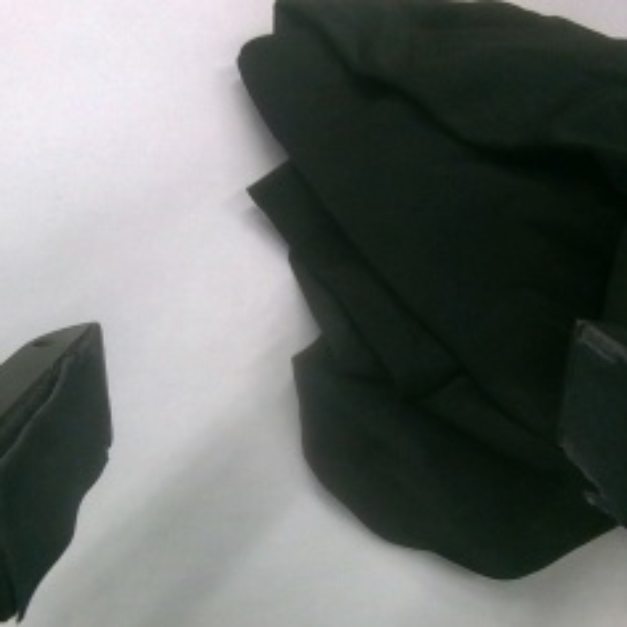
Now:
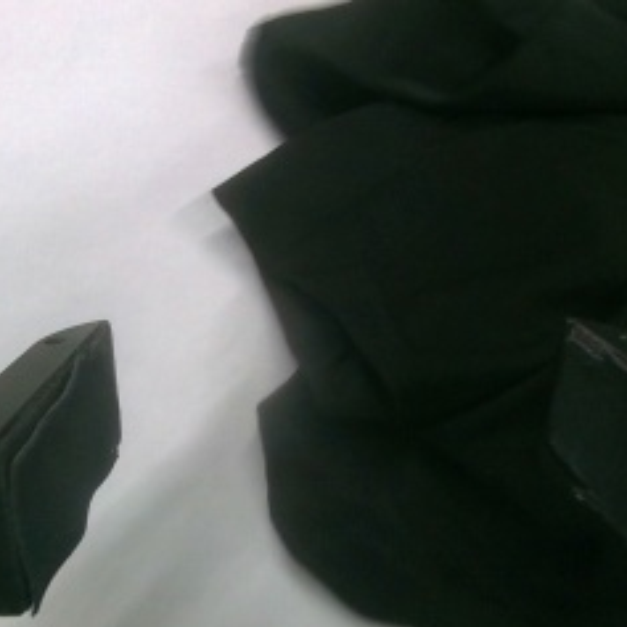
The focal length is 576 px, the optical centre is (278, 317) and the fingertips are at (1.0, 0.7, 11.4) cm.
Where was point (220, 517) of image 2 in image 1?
[261, 454]
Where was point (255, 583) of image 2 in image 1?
[292, 513]
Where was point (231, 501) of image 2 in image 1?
[270, 440]
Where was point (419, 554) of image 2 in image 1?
[437, 488]
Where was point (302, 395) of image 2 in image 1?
[326, 355]
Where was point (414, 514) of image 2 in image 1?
[433, 454]
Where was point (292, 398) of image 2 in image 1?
[319, 356]
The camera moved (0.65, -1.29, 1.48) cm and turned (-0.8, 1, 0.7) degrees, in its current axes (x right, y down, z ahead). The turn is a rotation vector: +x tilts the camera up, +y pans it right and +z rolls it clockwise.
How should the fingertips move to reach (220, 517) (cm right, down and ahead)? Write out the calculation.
In image 1: (261, 454)
Lens distortion: small
Without the rotation = (261, 454) rotated by (0.8, -1, -0.7) degrees = (253, 446)
Parallax in y = 446 - 517 = -71 px
Pixels from centre = 446 - 317 = 129 px
Depth = (focal length * move down - pixels from centre * move ahead) / parallax = (576 * (-1.29) - 129 * 1.48) / (-71) = (-743.04 - 190.92) / (-71) = -933.96 / (-71) = 13.2 cm
Right of the camera = (x - centre x) * depth / focal length = (220 - 278) * 13.2 / 576 = -1.3 cm
Down from the camera = (y - centre y) * depth / focal length = (517 - 317) * 13.2 / 576 = 4.6 cm
Offset = (right, down, depth) - fingertips = (-1.3, 4.6, 13.2) - (1.0, 0.7, 11.4) = (-2.3, 3.9, 1.8) cm
Between the fingers? no
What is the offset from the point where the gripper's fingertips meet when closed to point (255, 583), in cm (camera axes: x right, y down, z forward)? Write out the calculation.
In image 1: (292, 513)
Lens distortion: small
Without the rotation = (292, 513) rotated by (0.8, -1, -0.7) degrees = (284, 504)
Parallax in y = 504 - 583 = -79 px
Pixels from centre = 504 - 317 = 187 px
Depth = (focal length * move down - pixels from centre * move ahead) / parallax = (576 * (-1.29) - 187 * 1.48) / (-79) = (-743.04 - 276.76) / (-79) = -1019.8 / (-79) = 12.9 cm
Right of the camera = (x - centre x) * depth / focal length = (255 - 278) * 12.9 / 576 = -0.5 cm
Down from the camera = (y - centre y) * depth / focal length = (583 - 317) * 12.9 / 576 = 6.0 cm
Offset = (right, down, depth) - fingertips = (-0.5, 6.0, 12.9) - (1.0, 0.7, 11.4) = (-1.5, 5.3, 1.5) cm
Between the fingers? no
